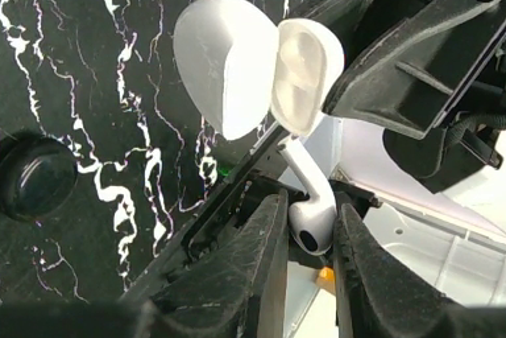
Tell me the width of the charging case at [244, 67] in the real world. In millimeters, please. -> My estimate is 50mm.
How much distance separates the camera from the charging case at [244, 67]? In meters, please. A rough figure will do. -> Approximately 0.15m.
